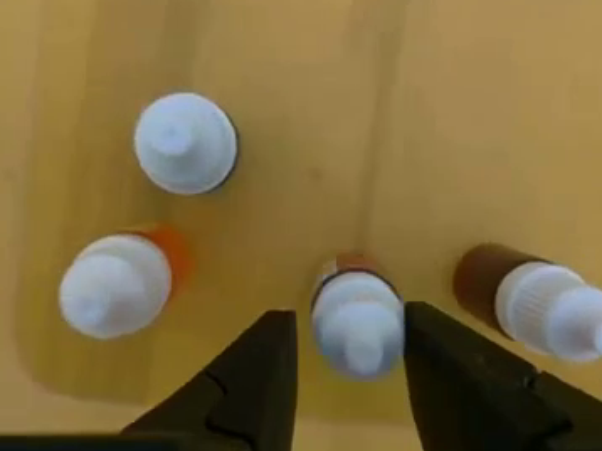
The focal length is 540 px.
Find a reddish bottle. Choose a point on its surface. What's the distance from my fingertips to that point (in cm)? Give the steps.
Where the fingertips would meet: at (351, 322), depth ≈ 10.9 cm
Reddish bottle: at (355, 322), depth ≈ 9.6 cm
Ahead = object depth - fingertip depth = 9.6 - 10.9 = -1.3 cm
Right of the fingertips ≈ 0.0 cm
Down from the fingertips ≈ -0.2 cm
Distance = √(ahead² + right² + down²) = √((-1.3)² + 0.0² + (-0.2)²) = 1.3 cm
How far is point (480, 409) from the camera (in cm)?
7.1
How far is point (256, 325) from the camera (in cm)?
9.2
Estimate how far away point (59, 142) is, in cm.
12.2
